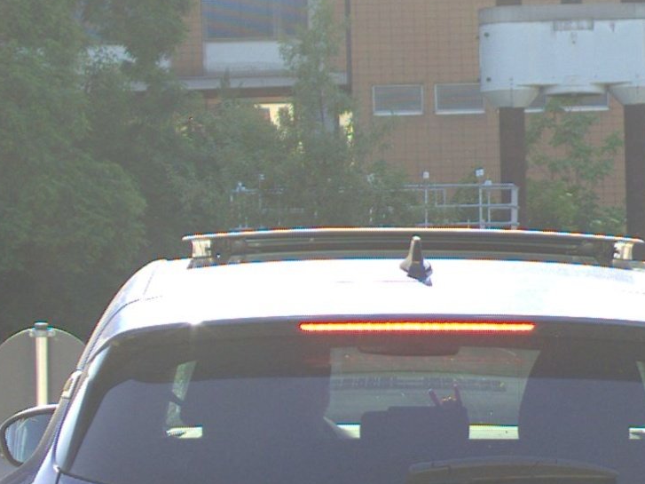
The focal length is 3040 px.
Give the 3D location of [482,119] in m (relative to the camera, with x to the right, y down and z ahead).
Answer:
(4.18, -3.19, 79.52)

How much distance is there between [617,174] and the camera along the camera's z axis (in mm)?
66235

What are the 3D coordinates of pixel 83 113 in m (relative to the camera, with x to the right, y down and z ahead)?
(-4.13, -2.21, 53.22)

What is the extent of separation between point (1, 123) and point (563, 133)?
17857 millimetres

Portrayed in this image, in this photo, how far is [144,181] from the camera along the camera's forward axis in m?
54.8

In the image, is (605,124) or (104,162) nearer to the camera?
(104,162)

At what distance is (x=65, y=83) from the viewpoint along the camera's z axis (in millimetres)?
53069

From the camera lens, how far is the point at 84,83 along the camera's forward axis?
5348cm

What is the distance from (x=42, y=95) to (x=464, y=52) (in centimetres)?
2793

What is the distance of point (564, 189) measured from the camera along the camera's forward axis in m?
63.6

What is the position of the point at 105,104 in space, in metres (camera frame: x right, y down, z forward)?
(-3.78, -2.38, 53.52)

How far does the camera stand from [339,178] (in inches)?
1624

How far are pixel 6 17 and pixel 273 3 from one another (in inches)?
1046

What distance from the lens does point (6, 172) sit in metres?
61.9

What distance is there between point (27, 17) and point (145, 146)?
333 inches

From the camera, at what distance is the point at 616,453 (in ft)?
16.6

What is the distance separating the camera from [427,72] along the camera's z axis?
7964cm

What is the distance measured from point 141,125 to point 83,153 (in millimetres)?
8431

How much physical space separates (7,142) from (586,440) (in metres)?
48.5
